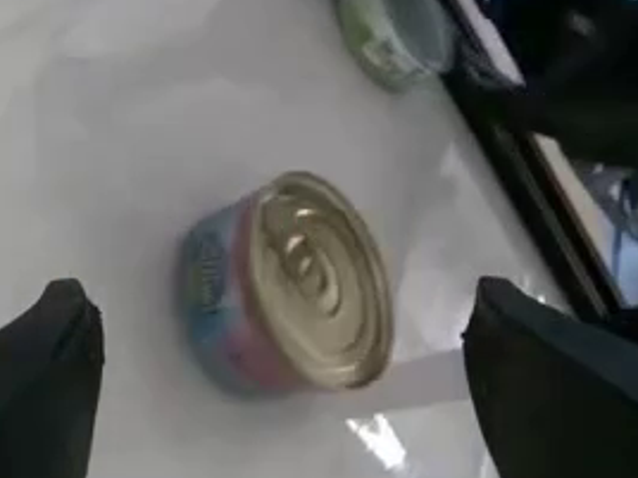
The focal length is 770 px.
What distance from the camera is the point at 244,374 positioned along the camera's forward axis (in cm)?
28.0

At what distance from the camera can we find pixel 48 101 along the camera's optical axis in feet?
0.877

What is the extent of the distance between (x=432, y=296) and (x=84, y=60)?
25.2cm

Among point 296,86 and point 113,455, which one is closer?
point 113,455

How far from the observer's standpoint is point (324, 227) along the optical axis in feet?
1.001

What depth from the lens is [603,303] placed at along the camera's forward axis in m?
0.646

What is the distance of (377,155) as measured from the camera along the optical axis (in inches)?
18.07

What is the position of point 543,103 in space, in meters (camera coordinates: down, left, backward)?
(-0.062, -0.099, -0.360)

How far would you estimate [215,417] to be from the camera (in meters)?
0.289

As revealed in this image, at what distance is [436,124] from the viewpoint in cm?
54.5

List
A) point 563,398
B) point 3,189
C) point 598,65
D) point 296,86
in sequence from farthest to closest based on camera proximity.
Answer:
point 296,86, point 598,65, point 3,189, point 563,398

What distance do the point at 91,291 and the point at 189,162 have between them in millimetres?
84

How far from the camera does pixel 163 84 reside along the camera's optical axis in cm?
32.3

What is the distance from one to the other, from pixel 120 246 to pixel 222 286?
0.134 ft

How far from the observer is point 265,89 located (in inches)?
15.21

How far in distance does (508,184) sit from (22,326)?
548mm

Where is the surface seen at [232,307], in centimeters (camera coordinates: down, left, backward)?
(2.4, 3.1, -26.7)

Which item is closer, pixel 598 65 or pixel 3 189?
pixel 3 189

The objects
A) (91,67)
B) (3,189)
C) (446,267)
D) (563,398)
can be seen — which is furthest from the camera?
(446,267)

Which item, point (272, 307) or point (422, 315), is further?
point (422, 315)

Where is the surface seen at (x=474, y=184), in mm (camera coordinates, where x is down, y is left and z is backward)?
(-40, -108, -565)

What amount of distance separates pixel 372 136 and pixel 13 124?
0.251 metres

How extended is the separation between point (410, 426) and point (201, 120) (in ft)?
0.602
